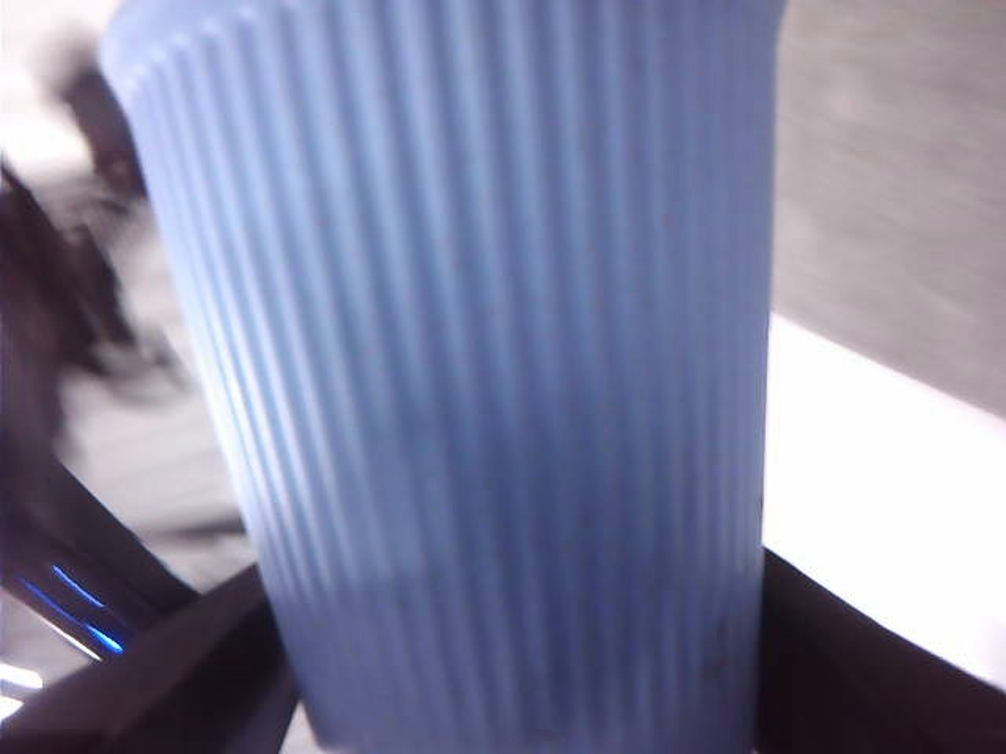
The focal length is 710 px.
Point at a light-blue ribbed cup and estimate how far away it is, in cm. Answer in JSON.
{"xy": [466, 226], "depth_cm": 6.2}
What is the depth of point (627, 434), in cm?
7.0
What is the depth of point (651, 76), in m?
0.062
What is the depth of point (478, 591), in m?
0.072
